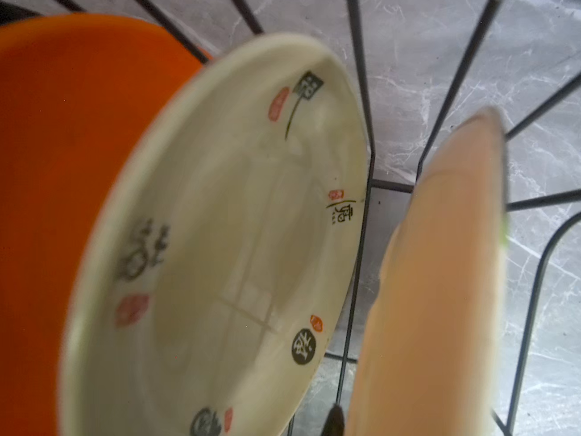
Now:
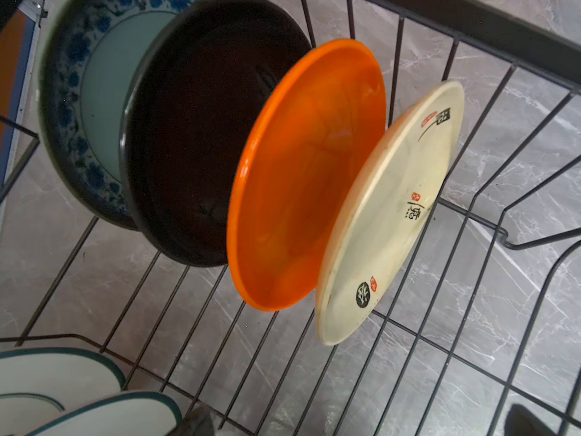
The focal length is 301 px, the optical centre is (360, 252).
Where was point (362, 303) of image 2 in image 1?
[304, 358]
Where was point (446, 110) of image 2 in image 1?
[306, 77]
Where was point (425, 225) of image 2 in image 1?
[364, 220]
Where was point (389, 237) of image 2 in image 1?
[318, 259]
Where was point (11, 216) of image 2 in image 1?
out of view
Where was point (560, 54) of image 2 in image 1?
out of view
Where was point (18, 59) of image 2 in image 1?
out of view
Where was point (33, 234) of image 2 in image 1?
out of view
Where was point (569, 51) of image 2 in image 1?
out of view
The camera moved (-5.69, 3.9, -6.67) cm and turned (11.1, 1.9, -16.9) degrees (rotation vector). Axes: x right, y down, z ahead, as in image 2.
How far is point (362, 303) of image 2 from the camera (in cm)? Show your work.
Same point in image 1: (304, 358)
Lens distortion: small, but non-square pixels can throw off triangulation
Estimated depth ≈ 22.0 cm
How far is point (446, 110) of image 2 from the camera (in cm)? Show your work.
Same point in image 1: (306, 77)
Lens distortion: small, but non-square pixels can throw off triangulation
Estimated depth ≈ 17.2 cm
